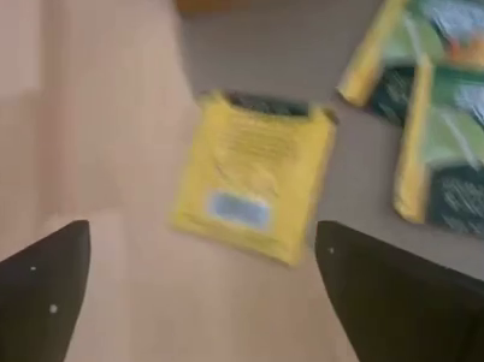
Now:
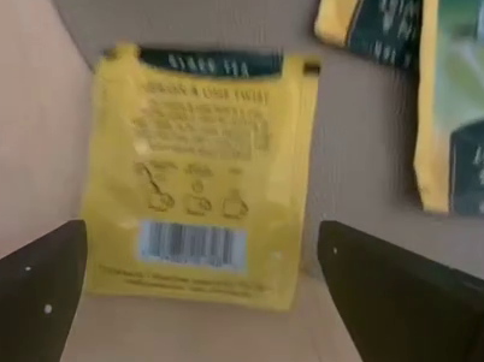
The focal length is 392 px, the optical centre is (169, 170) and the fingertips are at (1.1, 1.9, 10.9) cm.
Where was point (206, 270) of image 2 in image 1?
[245, 228]
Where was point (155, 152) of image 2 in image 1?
[227, 154]
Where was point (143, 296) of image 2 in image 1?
[205, 235]
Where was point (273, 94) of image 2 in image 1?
[302, 128]
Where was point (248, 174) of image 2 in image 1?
[279, 176]
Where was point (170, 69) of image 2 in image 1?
[241, 106]
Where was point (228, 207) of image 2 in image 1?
[265, 193]
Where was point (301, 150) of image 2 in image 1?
[314, 164]
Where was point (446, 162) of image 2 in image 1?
[423, 187]
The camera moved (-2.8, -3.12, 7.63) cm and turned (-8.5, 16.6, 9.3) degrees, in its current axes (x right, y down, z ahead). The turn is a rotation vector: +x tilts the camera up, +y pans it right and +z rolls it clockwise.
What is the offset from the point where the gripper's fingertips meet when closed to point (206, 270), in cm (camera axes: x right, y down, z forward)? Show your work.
In image 1: (245, 228)
Lens distortion: small
Corrected for the turn = (245, 228) rotated by (8.5, -16.6, -9.3) degrees = (134, 165)
Shift in y = 165 - 270 = -105 px
Pixels from centre = 165 - 170 = -5 px
Depth = (focal length × move down - pixels from centre × move ahead) / shift = (392 × (-3.12) - (-5) × 7.63) / (-105) = (-1223.04 - (-38.15)) / (-105) = -1184.89 / (-105) = 11.3 cm
Right of the camera = (x - centre x) × depth / focal length = (206 - 169) × 11.3 / 392 = 1.1 cm
Down from the camera = (y - centre y) × depth / focal length = (270 - 170) × 11.3 / 392 = 2.9 cm
Offset = (right, down, depth) - fingertips = (1.1, 2.9, 11.3) - (1.1, 1.9, 10.9) = (0.0, 1.0, 0.4) cm
Between the fingers? maybe
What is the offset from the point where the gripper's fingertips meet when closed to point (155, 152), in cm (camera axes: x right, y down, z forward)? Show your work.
In image 1: (227, 154)
Lens distortion: small
Corrected for the turn = (227, 154) rotated by (8.5, -16.6, -9.3) degrees = (105, 95)
Shift in y = 95 - 152 = -57 px
Pixels from centre = 95 - 170 = -75 px
Depth = (focal length × move down - pixels from centre × move ahead) / shift = (392 × (-3.12) - (-75) × 7.63) / (-57) = (-1223.04 - (-572.25)) / (-57) = -650.79 / (-57) = 11.4 cm
Right of the camera = (x - centre x) × depth / focal length = (155 - 169) × 11.4 / 392 = -0.4 cm
Down from the camera = (y - centre y) × depth / focal length = (152 - 170) × 11.4 / 392 = -0.5 cm
Offset = (right, down, depth) - fingertips = (-0.4, -0.5, 11.4) - (1.1, 1.9, 10.9) = (-1.5, -2.4, 0.5) cm
Between the fingers? no
